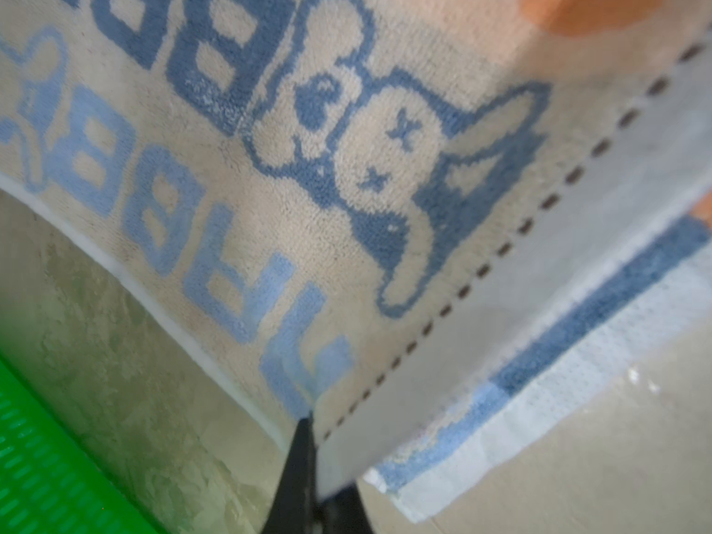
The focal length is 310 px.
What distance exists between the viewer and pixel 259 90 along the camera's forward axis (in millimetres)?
100

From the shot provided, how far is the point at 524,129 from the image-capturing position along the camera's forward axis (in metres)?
0.09

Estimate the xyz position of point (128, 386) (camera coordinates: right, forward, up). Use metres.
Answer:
(-0.128, 0.161, -0.063)

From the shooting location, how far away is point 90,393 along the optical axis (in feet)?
0.56

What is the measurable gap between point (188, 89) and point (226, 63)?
1.8cm

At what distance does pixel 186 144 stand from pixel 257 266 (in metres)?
0.05

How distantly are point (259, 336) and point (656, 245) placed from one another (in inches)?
4.92

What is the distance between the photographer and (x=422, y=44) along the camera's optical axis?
0.09 m

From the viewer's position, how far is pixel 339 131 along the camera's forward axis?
0.10 meters

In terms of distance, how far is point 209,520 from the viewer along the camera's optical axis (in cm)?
17.2

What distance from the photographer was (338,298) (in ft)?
0.37

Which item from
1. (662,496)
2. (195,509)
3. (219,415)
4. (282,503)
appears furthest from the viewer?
(195,509)

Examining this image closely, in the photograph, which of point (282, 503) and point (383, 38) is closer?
point (282, 503)

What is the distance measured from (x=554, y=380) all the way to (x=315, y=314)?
0.08 m

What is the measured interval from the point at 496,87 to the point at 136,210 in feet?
0.46

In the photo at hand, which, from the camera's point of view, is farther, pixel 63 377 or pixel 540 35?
pixel 63 377

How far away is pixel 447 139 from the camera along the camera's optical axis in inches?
3.68

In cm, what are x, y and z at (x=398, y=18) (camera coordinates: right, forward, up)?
(1.1, 8.8, 6.5)

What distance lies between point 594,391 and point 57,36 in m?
0.23

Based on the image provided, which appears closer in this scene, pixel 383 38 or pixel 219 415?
pixel 383 38

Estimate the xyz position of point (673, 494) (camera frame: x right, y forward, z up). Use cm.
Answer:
(9.4, 10.7, -6.4)

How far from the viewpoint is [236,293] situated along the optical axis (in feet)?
0.40

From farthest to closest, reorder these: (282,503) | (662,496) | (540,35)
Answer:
(662,496) > (540,35) > (282,503)
